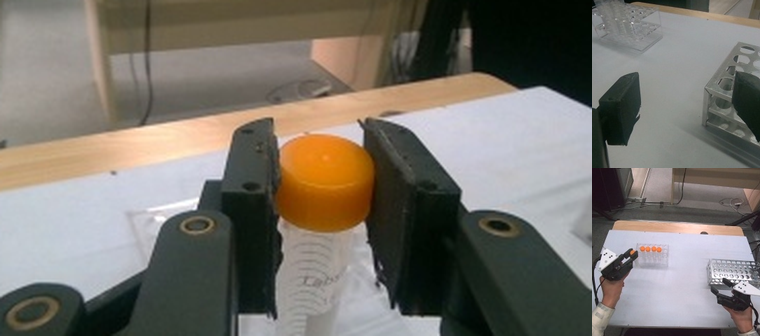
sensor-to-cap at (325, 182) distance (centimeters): 9.6
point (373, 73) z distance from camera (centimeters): 204.1
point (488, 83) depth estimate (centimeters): 69.2
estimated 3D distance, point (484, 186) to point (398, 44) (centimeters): 162.9
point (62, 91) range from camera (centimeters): 189.4
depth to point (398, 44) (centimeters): 194.2
